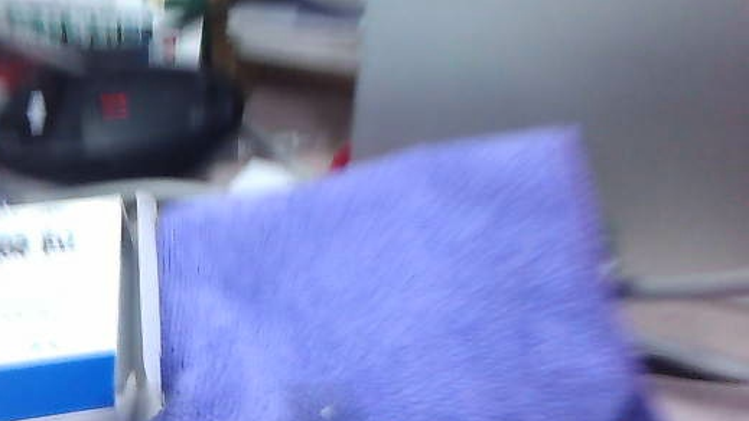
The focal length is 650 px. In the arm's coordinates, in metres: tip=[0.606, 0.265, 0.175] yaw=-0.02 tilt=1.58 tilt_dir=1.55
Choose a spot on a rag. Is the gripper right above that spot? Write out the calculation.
Rag: at (404, 325)
Spot straight below the gripper: below the image
Error right in the image ≈ 0.041 m
Error up in the image ≈ 0.081 m
Image right, in the arm's axes = (cos(yaw), sin(yaw)) = (cos(-0.02), sin(-0.02)) = (1.000, -0.020)
Image up, in the arm's axes = (-sin(yaw), cos(yaw)) = (0.020, 1.000)
Move = error right * image right + error up * image up = 0.041 * (1.000, -0.020) + 0.081 * (0.020, 1.000) = (0.043, 0.080) m
New position = tip + move = (0.606, 0.265) + (0.043, 0.080) = (0.649, 0.345) m
Length of the move = sqrt(0.043^2 + 0.080^2) = 0.091 m
Lined up (within 0.02 m)? 0.091 >= 0.02, so no
